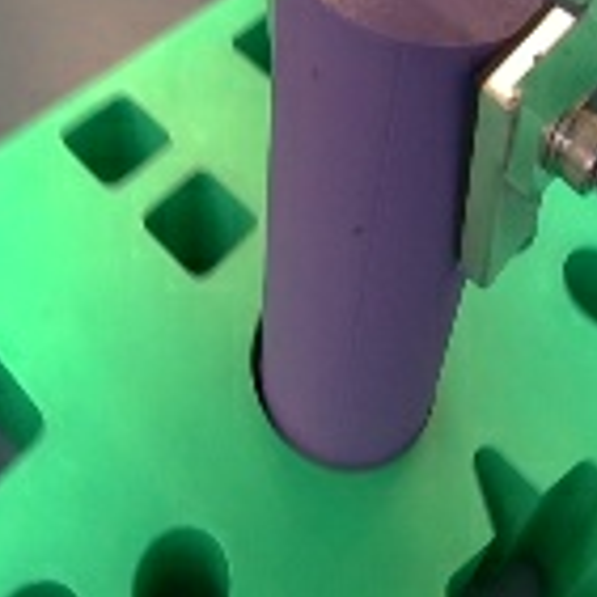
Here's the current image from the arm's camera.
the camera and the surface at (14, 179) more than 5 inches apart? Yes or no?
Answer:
Yes
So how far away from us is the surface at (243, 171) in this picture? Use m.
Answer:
Approx. 0.220 meters
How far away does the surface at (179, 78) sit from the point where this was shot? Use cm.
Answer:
Approx. 23.9 centimeters
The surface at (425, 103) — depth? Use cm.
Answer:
Approx. 11.0 centimeters
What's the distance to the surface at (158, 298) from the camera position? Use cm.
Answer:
Approx. 19.2 centimeters
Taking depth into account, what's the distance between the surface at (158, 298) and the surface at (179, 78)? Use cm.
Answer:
Approx. 7.6 centimeters
